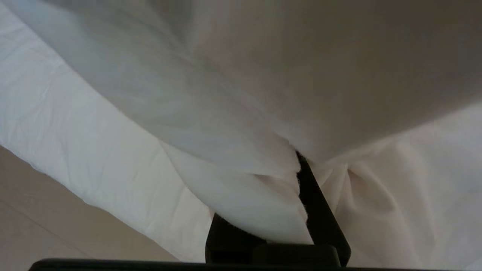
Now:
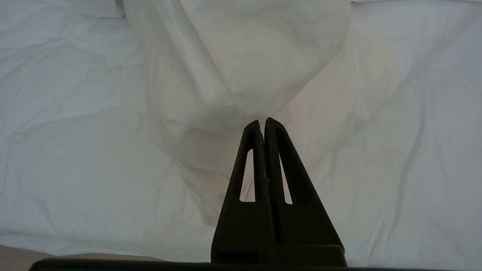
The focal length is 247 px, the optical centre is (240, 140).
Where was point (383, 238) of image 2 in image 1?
out of view
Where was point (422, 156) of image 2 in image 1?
out of view
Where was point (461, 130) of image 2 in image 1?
out of view
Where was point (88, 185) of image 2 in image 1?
[116, 133]
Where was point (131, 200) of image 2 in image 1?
[156, 166]
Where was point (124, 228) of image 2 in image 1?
[138, 198]
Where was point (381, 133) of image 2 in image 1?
out of view
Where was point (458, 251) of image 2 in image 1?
out of view
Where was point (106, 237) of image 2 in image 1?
[117, 201]
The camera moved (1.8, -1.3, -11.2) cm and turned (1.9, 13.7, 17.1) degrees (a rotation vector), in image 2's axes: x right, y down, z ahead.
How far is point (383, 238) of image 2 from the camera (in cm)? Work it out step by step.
Match in image 1: out of view, so can't triangulate
Depth by eye ≈ 33.6 cm
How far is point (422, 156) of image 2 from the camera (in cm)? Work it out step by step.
Match in image 1: out of view, so can't triangulate
Depth by eye ≈ 35.4 cm
